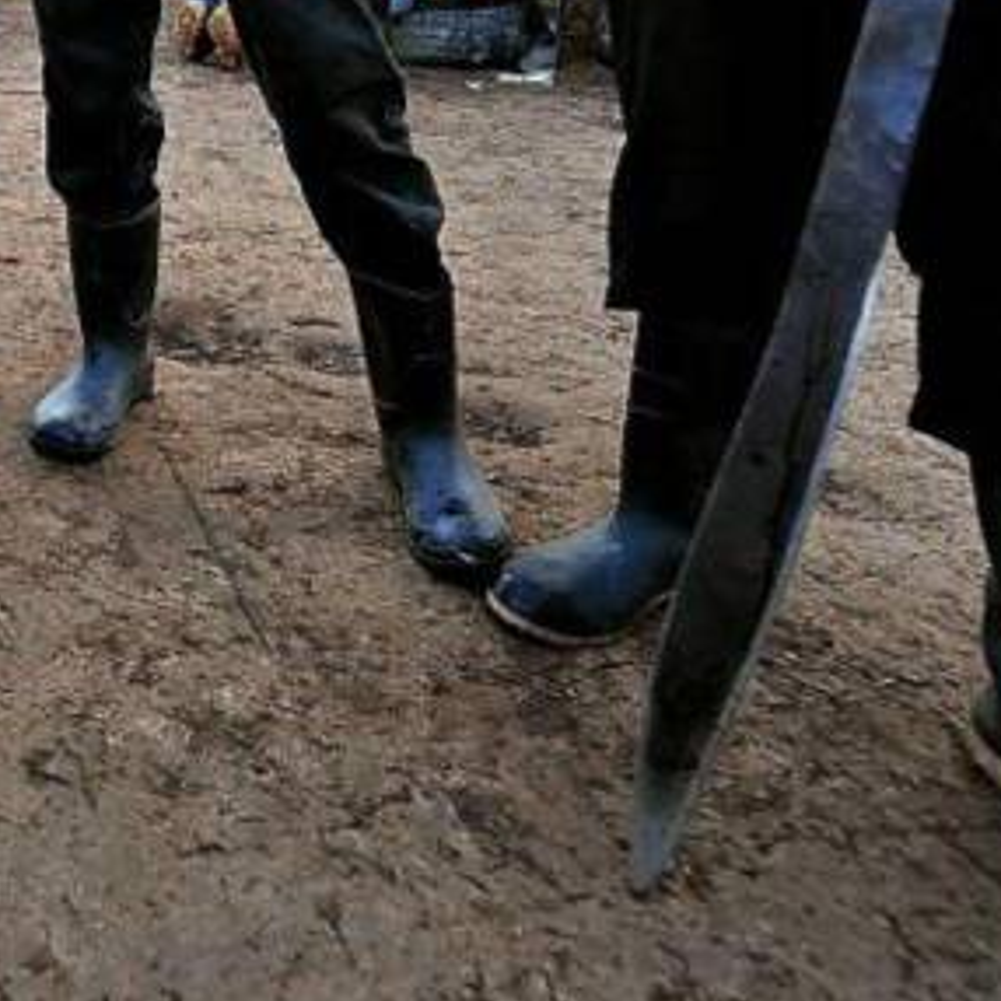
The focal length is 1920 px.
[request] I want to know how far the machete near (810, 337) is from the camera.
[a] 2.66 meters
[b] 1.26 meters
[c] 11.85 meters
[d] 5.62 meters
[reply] [b]
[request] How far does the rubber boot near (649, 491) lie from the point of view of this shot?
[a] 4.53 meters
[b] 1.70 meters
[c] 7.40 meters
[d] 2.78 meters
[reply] [b]
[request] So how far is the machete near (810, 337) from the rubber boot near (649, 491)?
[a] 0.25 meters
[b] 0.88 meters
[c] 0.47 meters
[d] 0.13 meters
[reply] [c]
